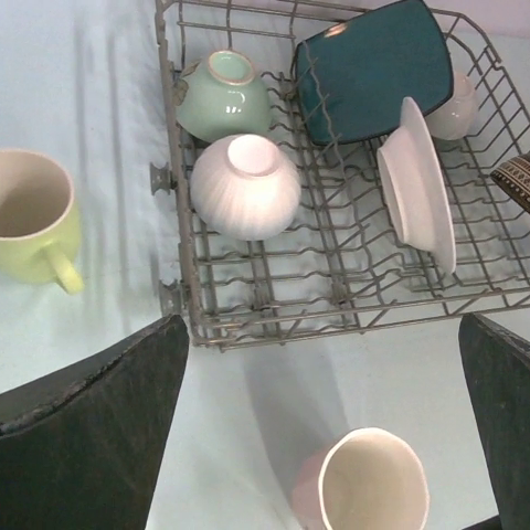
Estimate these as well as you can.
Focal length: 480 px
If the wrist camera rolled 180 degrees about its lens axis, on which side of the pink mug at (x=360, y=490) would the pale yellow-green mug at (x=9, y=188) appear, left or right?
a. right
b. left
a
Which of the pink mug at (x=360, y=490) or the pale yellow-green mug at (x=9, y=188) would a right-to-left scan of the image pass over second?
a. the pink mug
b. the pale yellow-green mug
b
